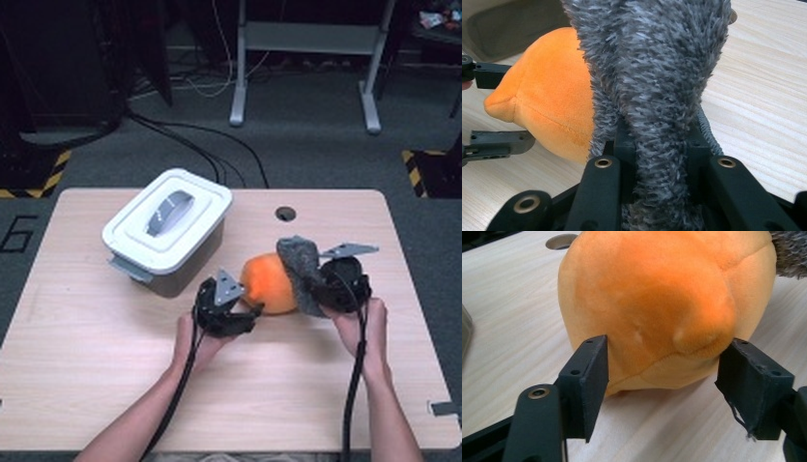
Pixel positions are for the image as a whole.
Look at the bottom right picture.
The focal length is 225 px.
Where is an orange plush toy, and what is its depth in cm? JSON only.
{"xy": [658, 295], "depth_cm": 9.7}
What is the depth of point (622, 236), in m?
0.101
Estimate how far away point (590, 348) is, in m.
0.089
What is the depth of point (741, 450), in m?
0.129
